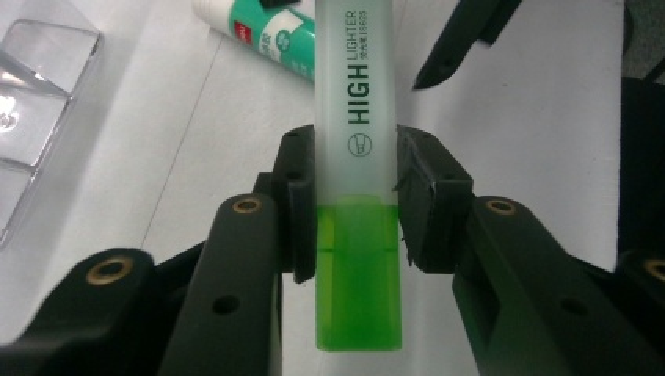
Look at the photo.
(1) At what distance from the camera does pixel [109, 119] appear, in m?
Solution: 0.173 metres
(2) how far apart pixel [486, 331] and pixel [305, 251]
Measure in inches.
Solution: 1.7 inches
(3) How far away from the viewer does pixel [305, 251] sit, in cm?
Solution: 8.4 centimetres
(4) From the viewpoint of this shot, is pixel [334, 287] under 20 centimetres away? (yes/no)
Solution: Yes
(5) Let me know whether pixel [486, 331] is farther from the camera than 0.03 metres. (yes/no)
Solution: Yes
